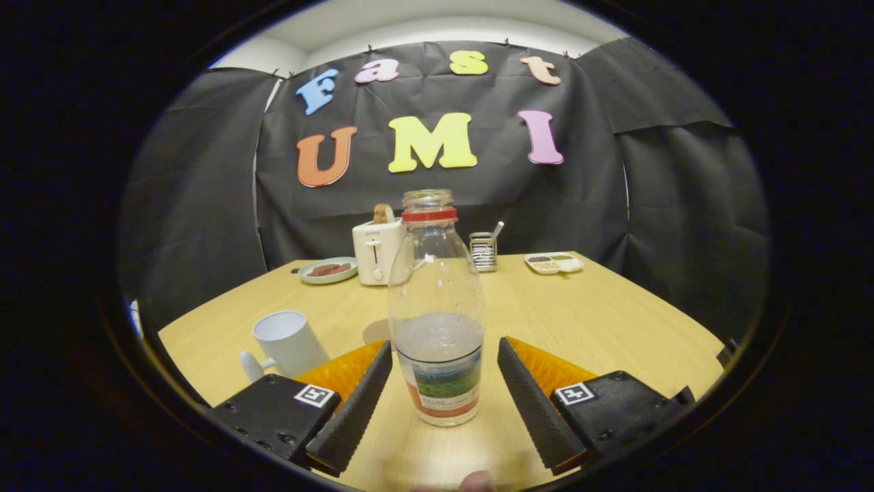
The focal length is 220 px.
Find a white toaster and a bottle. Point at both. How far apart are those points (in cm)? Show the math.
White toaster: pixel (377, 238), depth ≈ 48.8 cm
Bottle: pixel (435, 292), depth ≈ 12.2 cm
Offset across the image ≈ 16.0 cm
Depth offset = 48.8 - 12.2 = 36.6 cm
Total distance = √(offset across the image² + depth offset²) = √(16.0² + 36.6²) = 39.9 cm
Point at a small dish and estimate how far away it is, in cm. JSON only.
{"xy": [547, 264], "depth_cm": 55.6}
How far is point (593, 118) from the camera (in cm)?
65.9
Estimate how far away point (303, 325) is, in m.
0.197
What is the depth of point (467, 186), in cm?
77.9
